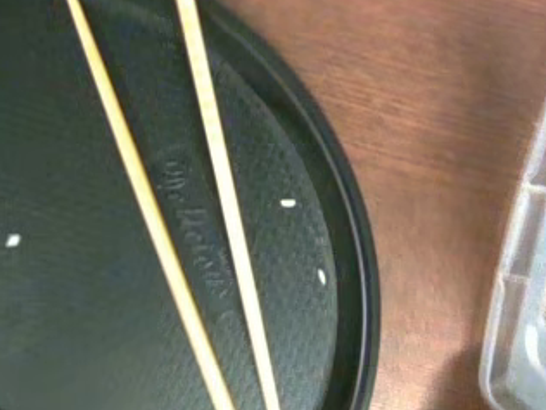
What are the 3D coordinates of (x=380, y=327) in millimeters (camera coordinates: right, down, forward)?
(55, 64, 298)

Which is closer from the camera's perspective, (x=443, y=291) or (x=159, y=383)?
(x=159, y=383)

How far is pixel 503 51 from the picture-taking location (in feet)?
1.012

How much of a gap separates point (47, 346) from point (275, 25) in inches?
7.84

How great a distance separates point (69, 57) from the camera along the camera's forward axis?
27.0 centimetres

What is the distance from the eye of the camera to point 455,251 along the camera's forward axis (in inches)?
11.97

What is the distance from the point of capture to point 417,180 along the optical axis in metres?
0.301

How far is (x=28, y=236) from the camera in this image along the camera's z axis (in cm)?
26.7

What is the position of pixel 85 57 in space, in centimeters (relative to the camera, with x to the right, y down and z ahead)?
(-9.2, -7.2, 27.1)

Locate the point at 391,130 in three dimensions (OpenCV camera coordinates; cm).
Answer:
(6.0, -3.8, 29.9)

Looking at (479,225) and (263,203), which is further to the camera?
(479,225)

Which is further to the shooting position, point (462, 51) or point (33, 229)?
point (462, 51)

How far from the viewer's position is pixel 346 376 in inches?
11.06

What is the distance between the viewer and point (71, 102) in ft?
0.886

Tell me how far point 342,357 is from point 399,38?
164 millimetres

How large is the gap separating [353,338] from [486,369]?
0.244 feet

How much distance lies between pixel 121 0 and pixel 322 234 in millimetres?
152

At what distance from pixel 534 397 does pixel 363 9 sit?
0.210 metres

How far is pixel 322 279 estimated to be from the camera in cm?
28.7

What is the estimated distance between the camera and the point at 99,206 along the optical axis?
0.272 m

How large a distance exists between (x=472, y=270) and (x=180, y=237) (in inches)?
6.04
